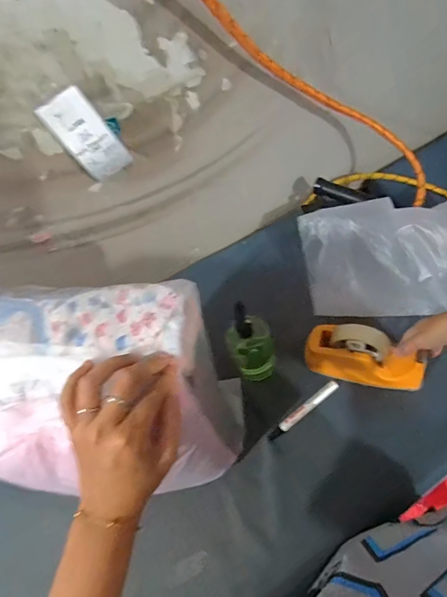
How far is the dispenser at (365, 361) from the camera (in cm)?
62.6
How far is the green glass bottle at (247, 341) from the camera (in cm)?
62.2
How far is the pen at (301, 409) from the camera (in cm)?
64.2
